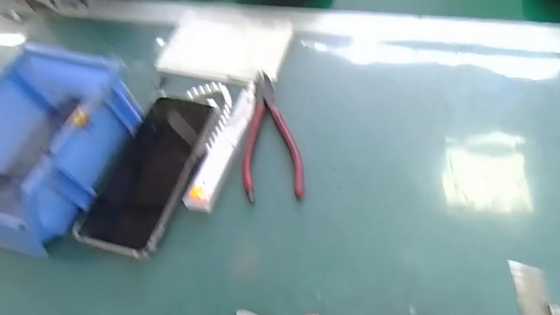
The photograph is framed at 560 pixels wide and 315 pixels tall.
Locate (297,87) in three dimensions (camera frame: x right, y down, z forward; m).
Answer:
(0.023, -0.081, 0.461)

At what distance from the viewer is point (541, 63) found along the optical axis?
434mm

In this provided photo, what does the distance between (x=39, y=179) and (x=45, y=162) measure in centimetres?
1.4

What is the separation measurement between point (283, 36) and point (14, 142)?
1.030ft

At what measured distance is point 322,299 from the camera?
0.35 metres

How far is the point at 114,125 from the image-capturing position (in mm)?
426

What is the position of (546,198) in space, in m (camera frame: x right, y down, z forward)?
(0.247, 0.038, 0.348)

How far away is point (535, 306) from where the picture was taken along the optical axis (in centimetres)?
23.8

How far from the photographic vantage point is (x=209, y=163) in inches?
16.47

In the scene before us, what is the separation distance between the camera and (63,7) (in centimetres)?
59.4

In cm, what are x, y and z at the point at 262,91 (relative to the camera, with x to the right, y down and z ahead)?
(-1.7, -7.6, 46.1)

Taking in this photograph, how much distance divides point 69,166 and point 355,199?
0.26m

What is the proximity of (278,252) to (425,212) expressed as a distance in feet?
0.46

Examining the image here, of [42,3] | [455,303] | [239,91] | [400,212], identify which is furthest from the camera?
[42,3]

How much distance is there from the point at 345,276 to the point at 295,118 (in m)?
0.17

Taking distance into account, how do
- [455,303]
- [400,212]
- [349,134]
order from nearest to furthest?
[455,303] < [400,212] < [349,134]

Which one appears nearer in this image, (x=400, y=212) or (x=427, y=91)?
(x=400, y=212)

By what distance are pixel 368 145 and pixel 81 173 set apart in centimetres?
27.3

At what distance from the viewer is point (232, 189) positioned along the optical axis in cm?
40.8

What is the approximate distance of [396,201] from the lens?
1.228ft

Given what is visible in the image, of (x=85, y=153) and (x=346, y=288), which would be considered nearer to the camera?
(x=346, y=288)

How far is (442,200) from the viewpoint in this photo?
0.37 m

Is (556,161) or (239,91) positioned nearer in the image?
(556,161)
